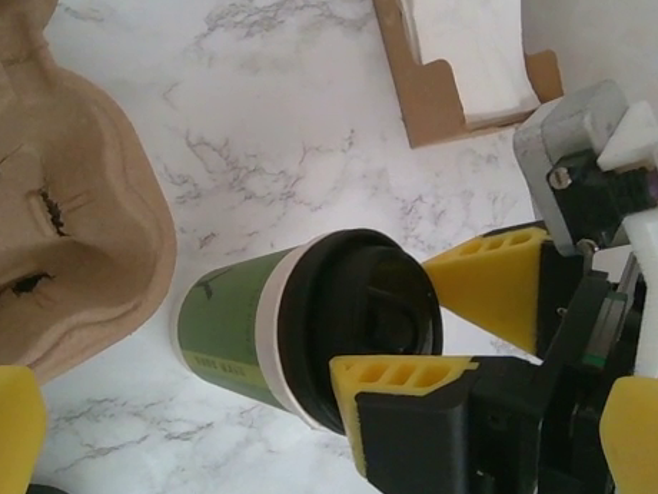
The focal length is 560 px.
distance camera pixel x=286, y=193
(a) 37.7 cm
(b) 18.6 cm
(a)
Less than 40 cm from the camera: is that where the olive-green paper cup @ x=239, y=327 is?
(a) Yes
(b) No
(a)
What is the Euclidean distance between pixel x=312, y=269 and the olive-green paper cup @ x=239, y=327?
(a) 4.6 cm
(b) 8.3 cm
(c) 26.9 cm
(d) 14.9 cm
(a)
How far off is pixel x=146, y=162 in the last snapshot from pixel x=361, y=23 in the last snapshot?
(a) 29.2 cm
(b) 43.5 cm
(a)
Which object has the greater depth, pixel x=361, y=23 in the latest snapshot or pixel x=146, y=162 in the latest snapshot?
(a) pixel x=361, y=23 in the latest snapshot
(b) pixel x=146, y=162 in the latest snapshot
(a)
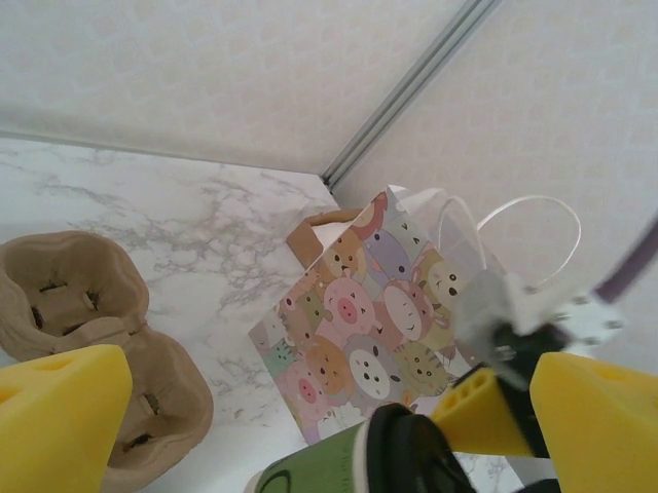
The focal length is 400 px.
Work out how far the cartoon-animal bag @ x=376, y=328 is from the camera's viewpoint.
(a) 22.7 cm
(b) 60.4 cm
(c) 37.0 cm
(c)
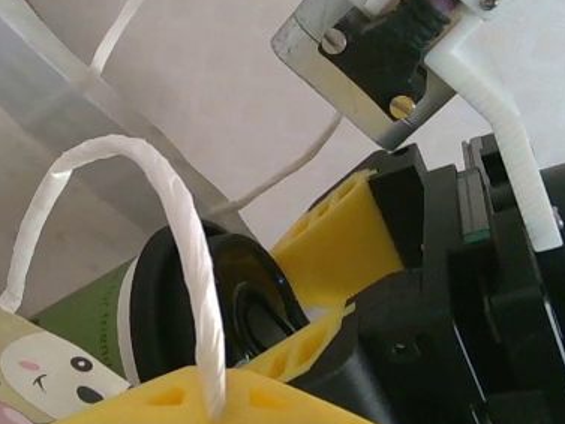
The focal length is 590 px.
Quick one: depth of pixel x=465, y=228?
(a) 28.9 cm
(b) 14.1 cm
(b)
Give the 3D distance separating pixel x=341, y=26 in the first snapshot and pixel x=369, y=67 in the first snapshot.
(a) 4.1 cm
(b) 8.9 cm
(a)
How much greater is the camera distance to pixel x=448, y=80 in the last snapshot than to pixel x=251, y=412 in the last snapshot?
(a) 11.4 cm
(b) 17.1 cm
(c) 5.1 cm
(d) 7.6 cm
(c)
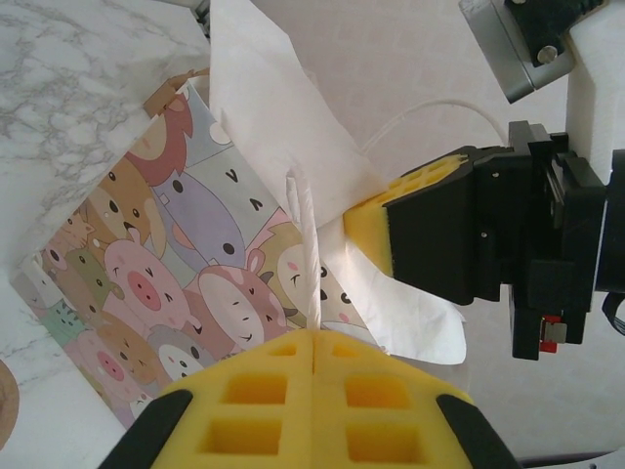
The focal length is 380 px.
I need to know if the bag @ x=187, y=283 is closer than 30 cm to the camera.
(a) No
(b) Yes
(b)
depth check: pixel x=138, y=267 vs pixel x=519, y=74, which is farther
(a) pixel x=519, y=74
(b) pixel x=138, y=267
(b)
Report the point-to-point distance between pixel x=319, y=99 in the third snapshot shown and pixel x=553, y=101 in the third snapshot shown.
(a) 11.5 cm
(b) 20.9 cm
(b)
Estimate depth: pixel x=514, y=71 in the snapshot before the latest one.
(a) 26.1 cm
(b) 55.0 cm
(b)
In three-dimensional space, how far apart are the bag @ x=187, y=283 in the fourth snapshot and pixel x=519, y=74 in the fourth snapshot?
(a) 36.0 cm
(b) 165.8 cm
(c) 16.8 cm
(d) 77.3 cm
(c)
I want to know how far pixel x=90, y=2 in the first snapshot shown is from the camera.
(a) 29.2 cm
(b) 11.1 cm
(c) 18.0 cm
(a)
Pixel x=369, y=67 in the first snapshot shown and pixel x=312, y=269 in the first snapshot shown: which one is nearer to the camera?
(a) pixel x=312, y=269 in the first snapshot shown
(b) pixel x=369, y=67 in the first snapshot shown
(a)
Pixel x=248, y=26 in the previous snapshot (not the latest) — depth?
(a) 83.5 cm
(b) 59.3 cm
(b)
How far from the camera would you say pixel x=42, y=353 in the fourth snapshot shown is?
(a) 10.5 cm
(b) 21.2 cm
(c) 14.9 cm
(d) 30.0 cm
(d)
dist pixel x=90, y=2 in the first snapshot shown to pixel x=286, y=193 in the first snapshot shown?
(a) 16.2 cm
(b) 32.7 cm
(a)
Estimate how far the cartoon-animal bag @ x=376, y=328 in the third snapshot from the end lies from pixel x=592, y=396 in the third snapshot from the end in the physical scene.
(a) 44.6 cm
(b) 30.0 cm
(b)
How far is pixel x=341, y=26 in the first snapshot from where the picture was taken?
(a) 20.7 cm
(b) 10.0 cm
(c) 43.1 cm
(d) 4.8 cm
(c)
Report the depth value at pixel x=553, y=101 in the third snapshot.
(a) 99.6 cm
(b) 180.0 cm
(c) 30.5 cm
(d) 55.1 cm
(d)
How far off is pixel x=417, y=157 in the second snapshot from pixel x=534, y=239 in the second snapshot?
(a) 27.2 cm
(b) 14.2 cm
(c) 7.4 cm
(a)
